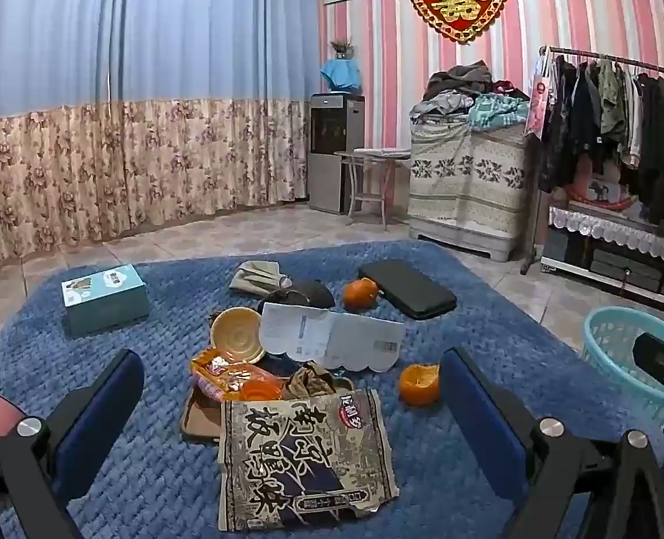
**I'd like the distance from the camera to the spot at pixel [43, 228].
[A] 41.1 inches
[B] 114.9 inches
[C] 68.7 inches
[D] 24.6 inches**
C

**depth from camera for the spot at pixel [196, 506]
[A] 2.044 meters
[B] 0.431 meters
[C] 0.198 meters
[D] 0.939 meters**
C

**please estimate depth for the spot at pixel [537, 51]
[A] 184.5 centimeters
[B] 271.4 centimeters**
A

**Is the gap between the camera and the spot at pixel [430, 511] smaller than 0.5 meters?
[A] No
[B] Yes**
B

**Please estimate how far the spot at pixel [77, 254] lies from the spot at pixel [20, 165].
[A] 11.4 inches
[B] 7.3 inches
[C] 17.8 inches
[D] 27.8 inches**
D

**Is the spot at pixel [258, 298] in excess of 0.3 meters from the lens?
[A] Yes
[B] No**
A

